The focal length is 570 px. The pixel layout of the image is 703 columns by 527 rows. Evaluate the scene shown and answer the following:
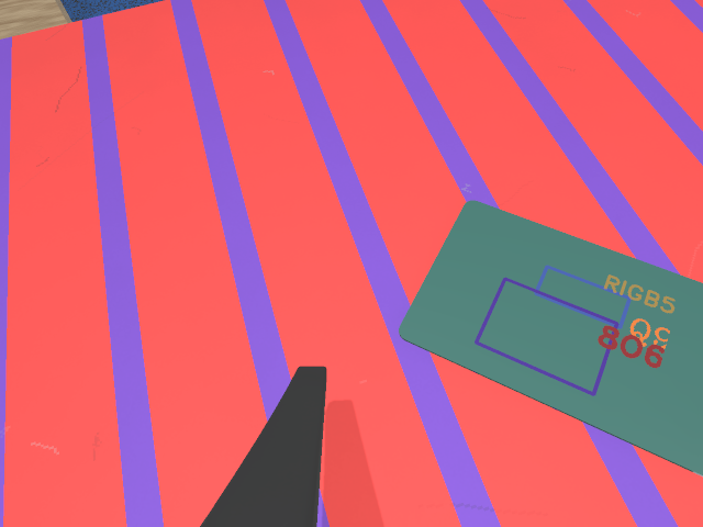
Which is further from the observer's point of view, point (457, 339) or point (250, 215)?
point (250, 215)

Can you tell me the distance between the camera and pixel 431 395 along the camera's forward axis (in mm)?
152

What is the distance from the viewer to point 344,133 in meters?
0.20

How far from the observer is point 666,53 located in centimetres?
21.4

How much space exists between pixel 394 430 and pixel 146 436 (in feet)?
0.22

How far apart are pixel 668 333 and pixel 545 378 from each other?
37 mm

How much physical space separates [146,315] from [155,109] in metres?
0.09

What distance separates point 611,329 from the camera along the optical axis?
15.7cm

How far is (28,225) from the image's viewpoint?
19.0 cm

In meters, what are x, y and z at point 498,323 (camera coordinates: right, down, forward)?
(0.041, 0.017, 0.160)

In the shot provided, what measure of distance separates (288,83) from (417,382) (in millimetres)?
127

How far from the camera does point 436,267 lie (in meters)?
0.17

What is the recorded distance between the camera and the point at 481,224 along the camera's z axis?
7.01 inches

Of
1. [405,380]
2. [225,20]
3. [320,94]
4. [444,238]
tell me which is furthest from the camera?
[225,20]

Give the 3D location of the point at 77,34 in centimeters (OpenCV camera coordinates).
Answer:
(-11.7, -9.8, 24.2)

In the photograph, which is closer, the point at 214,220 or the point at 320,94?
the point at 214,220

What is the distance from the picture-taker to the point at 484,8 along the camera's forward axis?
0.769 feet
